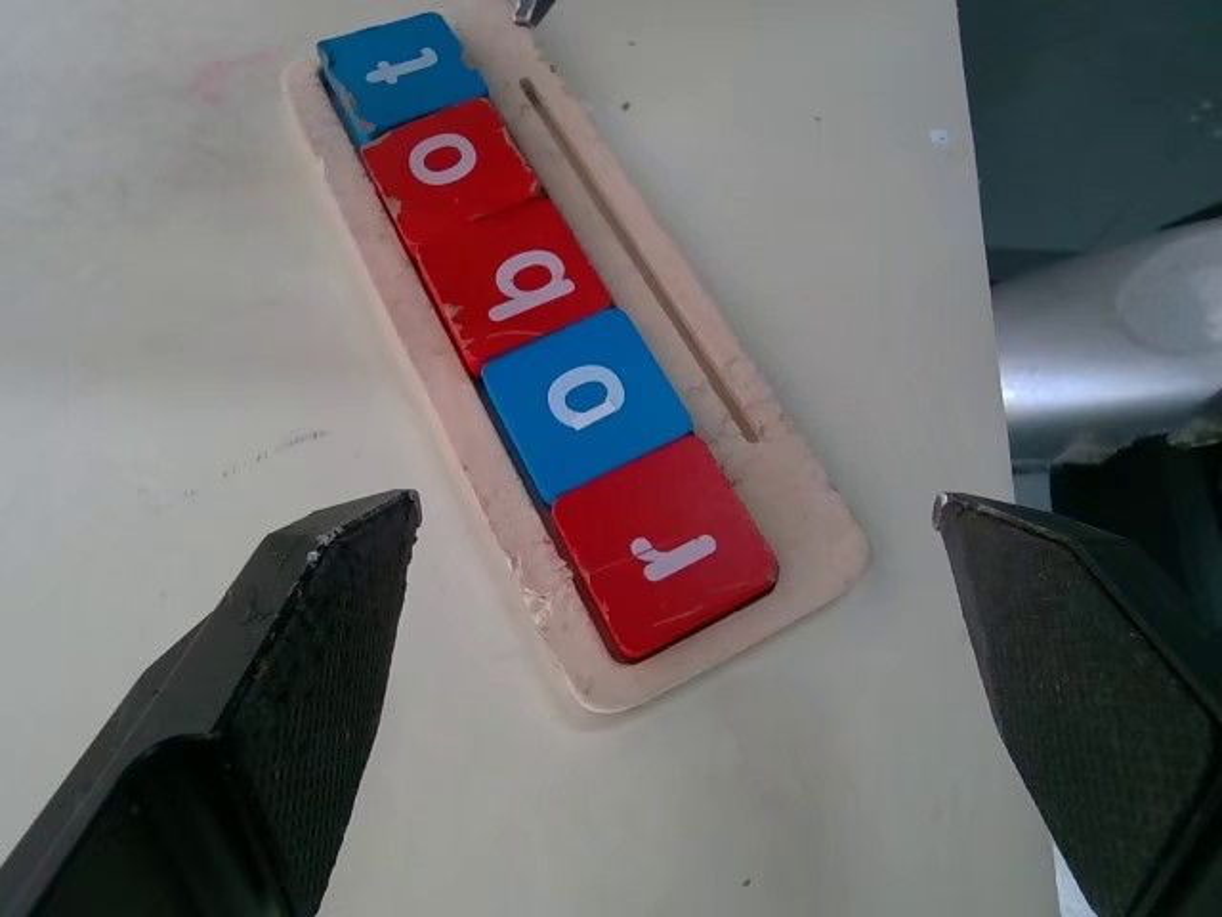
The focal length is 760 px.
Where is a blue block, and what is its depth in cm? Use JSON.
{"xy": [583, 400], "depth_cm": 14.0}
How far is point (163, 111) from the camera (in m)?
0.178
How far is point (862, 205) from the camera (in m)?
0.173
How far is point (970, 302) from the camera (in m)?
0.164
